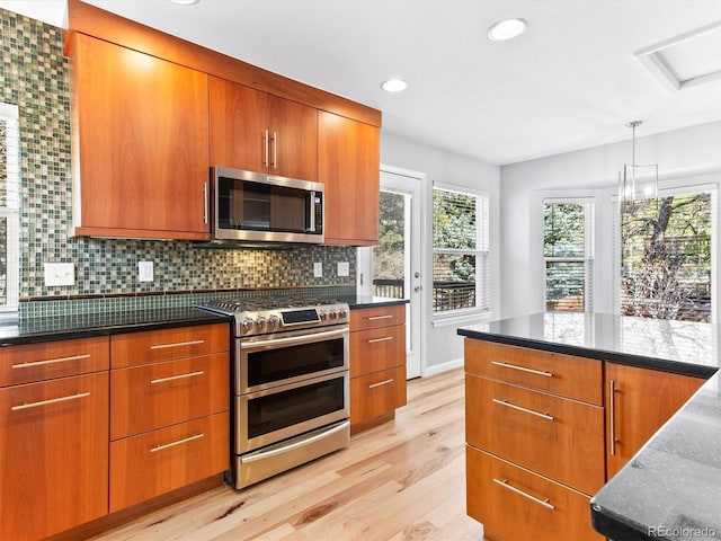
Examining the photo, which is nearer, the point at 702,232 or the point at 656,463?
the point at 656,463

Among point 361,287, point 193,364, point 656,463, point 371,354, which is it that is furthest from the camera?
point 361,287

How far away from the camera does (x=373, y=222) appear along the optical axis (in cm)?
316

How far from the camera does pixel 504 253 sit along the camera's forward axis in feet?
16.3

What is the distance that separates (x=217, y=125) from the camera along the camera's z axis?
2.33 metres

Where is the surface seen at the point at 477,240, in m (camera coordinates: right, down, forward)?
(1.39, -0.36, 4.81)

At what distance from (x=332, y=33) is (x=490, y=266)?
3.47 m

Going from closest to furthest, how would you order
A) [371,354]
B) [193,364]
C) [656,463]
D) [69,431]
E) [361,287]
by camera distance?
1. [656,463]
2. [69,431]
3. [193,364]
4. [371,354]
5. [361,287]

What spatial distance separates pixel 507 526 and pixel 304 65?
2610 millimetres

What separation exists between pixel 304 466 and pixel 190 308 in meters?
1.16

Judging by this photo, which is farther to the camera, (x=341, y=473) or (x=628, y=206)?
(x=628, y=206)

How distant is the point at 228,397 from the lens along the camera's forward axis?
2.13 m

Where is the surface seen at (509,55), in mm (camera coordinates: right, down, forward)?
(866, -1246, 2334)

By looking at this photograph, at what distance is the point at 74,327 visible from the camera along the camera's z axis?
5.62ft

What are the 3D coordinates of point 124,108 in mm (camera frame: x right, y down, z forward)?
(-1190, -815, 2027)

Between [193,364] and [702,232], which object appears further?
[702,232]

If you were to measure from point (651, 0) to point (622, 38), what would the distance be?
32 centimetres

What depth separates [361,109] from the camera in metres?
3.05

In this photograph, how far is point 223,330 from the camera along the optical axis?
2092 mm

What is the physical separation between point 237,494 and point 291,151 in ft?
6.69

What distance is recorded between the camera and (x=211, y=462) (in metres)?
2.07

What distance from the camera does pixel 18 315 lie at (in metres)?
2.04

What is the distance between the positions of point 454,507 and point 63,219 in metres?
2.51
